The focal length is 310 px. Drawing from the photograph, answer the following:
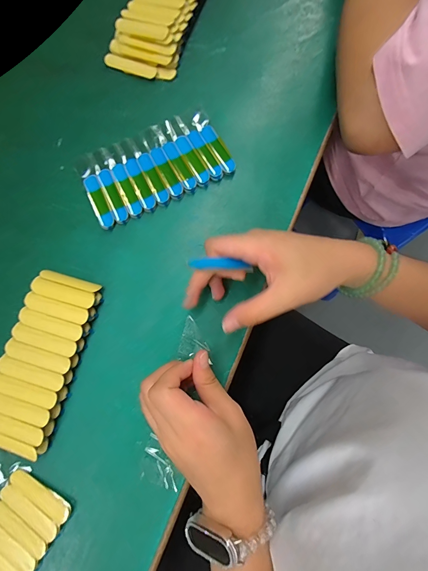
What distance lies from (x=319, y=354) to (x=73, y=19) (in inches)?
22.44

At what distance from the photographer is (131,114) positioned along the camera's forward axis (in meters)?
0.344

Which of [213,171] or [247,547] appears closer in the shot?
[247,547]

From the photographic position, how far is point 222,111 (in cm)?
34.1

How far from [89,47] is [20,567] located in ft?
1.733

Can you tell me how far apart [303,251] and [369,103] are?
0.151 m

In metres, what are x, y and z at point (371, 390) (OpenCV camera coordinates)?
(0.138, 0.092, 0.268)

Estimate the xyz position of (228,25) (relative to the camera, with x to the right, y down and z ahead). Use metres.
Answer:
(0.017, -0.311, 0.367)

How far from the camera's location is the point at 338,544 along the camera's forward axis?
0.610ft

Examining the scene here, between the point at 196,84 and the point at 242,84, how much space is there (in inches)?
2.08

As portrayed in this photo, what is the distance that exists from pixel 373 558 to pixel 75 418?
24.8 cm

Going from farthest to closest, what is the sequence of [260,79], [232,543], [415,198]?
[415,198] > [260,79] > [232,543]

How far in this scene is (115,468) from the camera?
0.902 ft

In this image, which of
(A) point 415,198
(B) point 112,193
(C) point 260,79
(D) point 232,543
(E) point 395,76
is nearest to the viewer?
(D) point 232,543

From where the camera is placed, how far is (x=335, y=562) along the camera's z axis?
18.1 centimetres

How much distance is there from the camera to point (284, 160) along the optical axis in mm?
336

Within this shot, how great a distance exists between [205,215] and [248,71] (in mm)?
183

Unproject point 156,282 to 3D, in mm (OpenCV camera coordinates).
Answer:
(-58, -3, 311)

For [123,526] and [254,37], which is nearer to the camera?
[123,526]

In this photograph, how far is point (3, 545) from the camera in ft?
0.860

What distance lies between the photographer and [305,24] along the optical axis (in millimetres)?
369

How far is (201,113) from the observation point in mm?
339

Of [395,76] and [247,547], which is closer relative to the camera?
[247,547]
